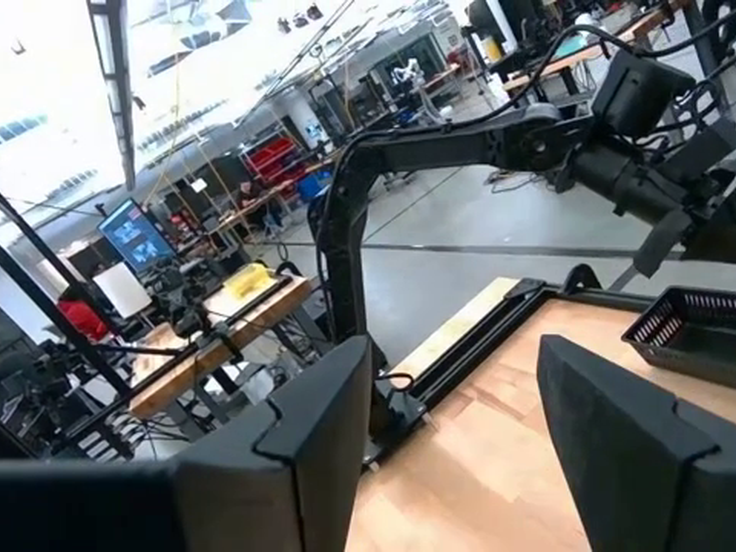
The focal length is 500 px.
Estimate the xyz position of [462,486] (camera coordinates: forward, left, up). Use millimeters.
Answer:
(619, -120, -265)

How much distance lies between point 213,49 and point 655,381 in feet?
17.097

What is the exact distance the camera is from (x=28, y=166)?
14.233ft

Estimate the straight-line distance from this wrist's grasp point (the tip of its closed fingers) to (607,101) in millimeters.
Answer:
442

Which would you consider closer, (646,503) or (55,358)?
(646,503)

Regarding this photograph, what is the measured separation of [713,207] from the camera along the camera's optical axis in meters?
0.419

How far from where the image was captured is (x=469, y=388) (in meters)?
0.782

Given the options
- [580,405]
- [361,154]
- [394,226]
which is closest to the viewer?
[580,405]

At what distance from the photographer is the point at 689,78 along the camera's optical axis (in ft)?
1.372

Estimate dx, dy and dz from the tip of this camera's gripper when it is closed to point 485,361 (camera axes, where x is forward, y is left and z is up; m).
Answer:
(0.718, -0.178, -0.125)

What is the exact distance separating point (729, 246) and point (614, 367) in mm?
435

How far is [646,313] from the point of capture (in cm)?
60.4

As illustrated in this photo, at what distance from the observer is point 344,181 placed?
22.72 inches

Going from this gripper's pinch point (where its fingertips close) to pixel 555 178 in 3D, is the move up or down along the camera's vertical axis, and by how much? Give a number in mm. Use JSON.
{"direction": "up", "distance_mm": 119}

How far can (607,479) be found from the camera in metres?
0.073

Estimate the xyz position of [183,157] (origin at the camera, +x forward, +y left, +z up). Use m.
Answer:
(4.997, 1.778, 1.155)

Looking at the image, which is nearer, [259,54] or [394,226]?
[259,54]

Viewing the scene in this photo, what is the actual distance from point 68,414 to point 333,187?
73.15 inches

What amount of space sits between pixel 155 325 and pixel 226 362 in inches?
36.08

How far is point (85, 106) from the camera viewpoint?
167.61 inches

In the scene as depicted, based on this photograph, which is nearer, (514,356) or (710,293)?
(710,293)

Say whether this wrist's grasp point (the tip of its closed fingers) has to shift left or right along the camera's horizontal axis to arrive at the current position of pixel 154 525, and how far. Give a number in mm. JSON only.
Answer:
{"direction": "left", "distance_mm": 36}

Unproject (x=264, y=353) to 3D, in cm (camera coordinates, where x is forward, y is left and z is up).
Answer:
(364.2, 72.8, -55.3)

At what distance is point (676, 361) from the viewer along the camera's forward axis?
1.788ft

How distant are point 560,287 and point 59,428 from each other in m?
1.816

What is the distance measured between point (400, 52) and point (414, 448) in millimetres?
5285

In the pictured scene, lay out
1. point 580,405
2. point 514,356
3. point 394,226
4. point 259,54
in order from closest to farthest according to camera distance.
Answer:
point 580,405 < point 514,356 < point 259,54 < point 394,226
